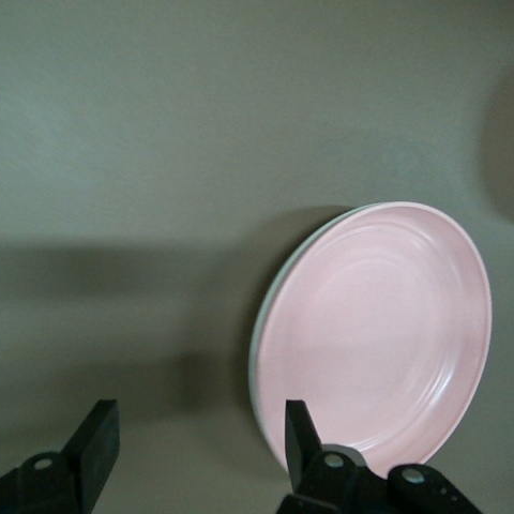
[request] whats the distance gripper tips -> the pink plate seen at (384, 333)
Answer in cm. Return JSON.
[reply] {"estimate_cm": 18.2}
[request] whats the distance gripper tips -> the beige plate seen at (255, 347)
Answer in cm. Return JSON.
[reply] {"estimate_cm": 9.0}
